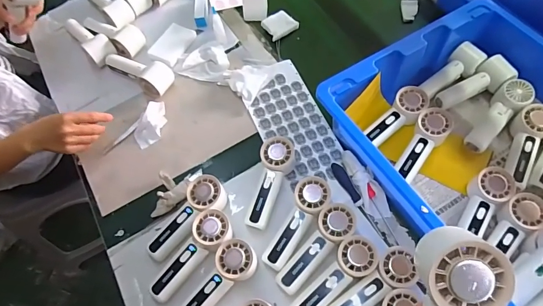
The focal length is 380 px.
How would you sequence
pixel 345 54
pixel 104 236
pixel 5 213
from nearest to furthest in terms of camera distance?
pixel 104 236 < pixel 345 54 < pixel 5 213

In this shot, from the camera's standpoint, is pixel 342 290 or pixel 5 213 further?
pixel 5 213

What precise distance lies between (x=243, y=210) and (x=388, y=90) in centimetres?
36.8

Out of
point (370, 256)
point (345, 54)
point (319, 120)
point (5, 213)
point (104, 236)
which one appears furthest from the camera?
point (5, 213)

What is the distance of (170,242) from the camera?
61.4 cm

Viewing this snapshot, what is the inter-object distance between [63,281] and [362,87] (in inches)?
50.37

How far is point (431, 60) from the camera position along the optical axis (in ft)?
2.54

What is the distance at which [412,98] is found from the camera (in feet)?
2.31

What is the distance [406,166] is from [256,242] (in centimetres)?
28.7

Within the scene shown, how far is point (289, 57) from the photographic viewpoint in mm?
842

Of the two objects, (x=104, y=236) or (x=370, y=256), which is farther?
(x=104, y=236)

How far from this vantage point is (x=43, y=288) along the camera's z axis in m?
1.39

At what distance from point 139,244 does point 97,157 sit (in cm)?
20.4

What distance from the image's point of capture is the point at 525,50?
2.451ft

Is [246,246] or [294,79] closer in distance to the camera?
[246,246]

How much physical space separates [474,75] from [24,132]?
2.745 ft

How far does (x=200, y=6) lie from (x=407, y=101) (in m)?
0.53

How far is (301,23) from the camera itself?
900 millimetres

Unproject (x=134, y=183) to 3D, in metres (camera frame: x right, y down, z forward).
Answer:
(-0.259, 0.058, 0.720)

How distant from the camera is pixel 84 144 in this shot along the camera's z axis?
0.69m

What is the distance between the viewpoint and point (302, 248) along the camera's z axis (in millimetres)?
595

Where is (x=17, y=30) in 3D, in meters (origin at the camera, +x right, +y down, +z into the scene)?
(-0.535, -0.258, 0.800)

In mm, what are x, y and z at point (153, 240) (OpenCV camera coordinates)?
(-194, 144, 625)
